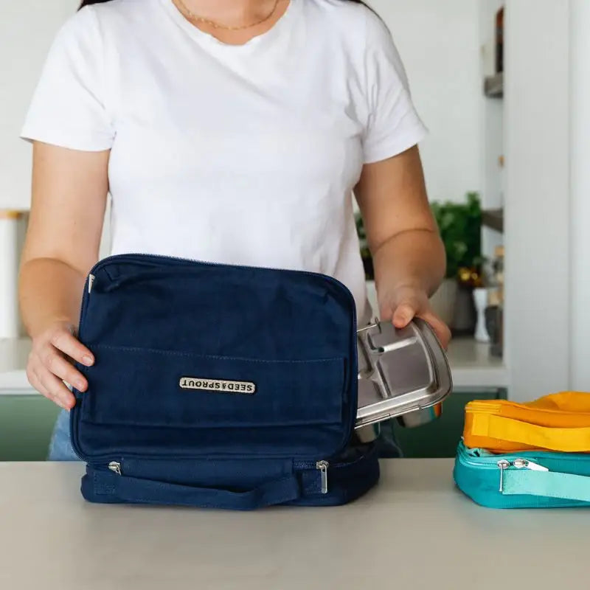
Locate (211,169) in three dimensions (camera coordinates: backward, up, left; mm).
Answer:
(-1173, 157, 105)

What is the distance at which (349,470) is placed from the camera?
3.18 feet

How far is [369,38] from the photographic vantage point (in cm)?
126

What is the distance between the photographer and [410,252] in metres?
1.26

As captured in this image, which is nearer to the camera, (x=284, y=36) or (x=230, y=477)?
(x=230, y=477)

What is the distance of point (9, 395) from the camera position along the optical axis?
224cm

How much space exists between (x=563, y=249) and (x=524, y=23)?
524 mm

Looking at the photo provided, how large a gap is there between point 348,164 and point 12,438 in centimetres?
137

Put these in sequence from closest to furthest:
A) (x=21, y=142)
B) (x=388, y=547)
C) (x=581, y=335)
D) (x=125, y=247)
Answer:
(x=388, y=547) → (x=125, y=247) → (x=581, y=335) → (x=21, y=142)

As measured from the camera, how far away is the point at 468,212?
2881 mm

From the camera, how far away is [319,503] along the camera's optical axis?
96 centimetres

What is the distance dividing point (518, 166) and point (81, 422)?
150 cm

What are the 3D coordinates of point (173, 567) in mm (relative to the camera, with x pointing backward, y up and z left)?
(-797, -233, 104)

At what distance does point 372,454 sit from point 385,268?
334 millimetres

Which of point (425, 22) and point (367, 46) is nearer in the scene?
point (367, 46)

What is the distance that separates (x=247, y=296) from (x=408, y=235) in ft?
1.32

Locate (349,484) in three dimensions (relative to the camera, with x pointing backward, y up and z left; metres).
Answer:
(-0.97, -0.20, -0.06)

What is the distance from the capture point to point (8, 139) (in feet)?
9.70

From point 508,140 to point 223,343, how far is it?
1.41m

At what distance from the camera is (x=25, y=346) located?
267 cm

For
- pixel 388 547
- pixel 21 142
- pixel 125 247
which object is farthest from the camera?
pixel 21 142

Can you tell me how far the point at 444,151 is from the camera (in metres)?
2.99

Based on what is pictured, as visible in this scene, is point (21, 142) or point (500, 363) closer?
point (500, 363)
